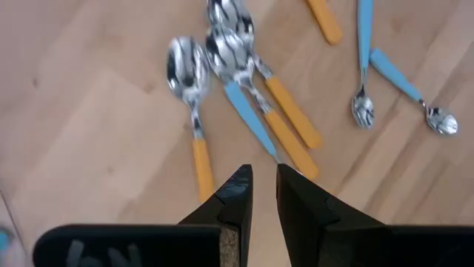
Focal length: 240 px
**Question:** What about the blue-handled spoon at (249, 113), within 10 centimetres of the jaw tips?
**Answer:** No

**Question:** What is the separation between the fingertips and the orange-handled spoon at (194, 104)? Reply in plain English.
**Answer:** Measured from the fingertips, the orange-handled spoon at (194, 104) is 15.2 centimetres away.

